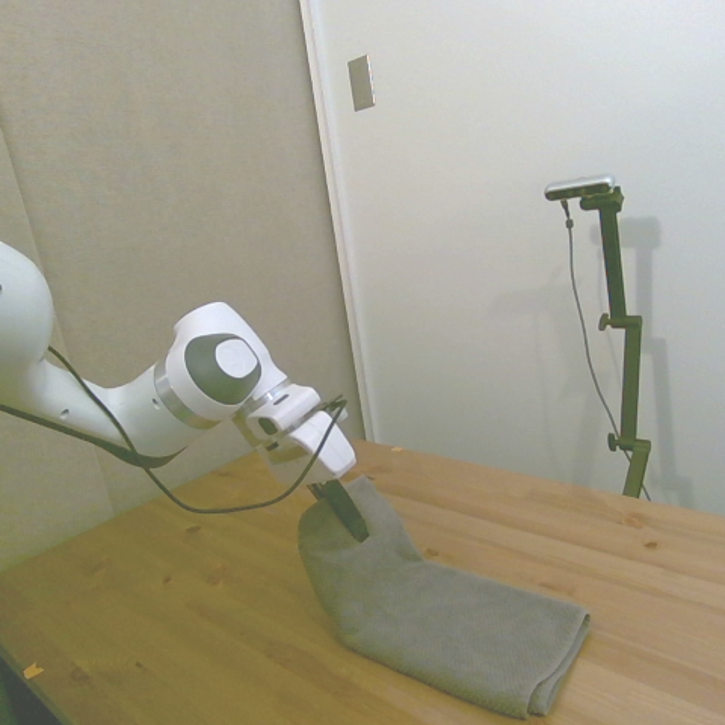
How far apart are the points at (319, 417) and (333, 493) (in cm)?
11.7
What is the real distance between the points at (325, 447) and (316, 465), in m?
0.038
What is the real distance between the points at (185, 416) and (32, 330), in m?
0.186
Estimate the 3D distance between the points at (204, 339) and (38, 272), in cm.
18.0
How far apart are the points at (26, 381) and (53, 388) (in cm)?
6.6
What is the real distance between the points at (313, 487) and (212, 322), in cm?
24.4
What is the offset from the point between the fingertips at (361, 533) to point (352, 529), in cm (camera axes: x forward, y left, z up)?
-1.4, 1.1, 1.0
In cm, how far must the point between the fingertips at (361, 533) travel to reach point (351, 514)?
3.4
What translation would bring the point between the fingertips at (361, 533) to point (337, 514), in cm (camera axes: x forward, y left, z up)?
-1.1, 3.0, 2.8
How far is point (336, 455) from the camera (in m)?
0.673
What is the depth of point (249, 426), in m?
0.716
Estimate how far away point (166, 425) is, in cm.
63.5
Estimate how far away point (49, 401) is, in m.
0.572
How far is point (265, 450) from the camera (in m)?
0.800
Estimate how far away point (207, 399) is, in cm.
61.8
